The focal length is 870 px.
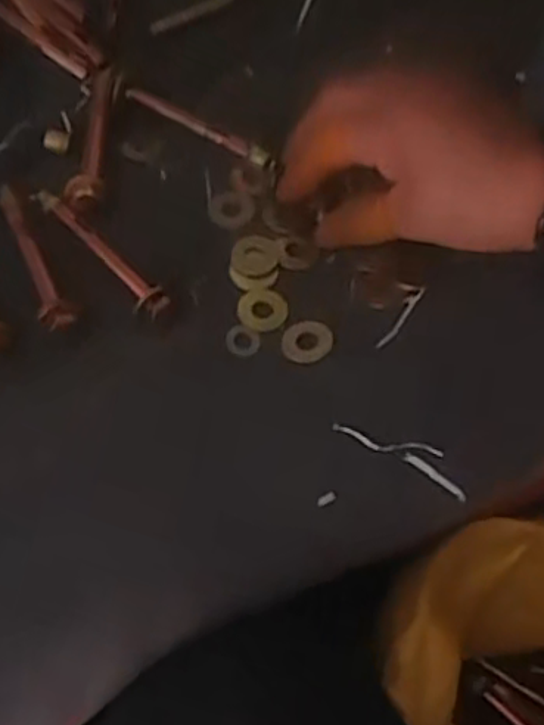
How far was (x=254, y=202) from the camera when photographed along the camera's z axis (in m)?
0.46

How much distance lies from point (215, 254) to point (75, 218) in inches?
2.92

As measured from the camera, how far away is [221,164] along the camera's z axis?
467mm

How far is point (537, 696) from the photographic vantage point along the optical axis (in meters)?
0.57

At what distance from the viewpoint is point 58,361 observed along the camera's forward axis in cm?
40.1

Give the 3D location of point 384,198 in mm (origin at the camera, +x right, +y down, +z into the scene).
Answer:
(54, -78, 432)

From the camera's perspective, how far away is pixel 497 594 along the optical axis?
51.0cm

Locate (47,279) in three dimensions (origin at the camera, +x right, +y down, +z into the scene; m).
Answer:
(-0.108, -0.039, 0.424)

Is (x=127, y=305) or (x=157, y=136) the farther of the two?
(x=157, y=136)

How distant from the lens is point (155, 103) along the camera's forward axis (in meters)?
0.49

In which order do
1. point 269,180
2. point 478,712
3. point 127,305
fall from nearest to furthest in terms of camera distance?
point 127,305, point 269,180, point 478,712

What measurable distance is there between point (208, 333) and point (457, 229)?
0.13m

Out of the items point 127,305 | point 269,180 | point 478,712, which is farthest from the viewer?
point 478,712

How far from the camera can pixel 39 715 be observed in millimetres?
331

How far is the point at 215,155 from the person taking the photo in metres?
0.47

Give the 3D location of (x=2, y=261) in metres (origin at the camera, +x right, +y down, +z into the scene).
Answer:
(-0.133, -0.049, 0.432)

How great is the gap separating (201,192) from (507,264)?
16.1 cm

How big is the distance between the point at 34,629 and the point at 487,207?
27.9cm

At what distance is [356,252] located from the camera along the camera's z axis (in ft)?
1.45

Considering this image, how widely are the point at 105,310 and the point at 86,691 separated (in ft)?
0.57

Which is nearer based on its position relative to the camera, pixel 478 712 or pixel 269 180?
pixel 269 180

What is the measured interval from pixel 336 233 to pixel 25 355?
16.4 centimetres
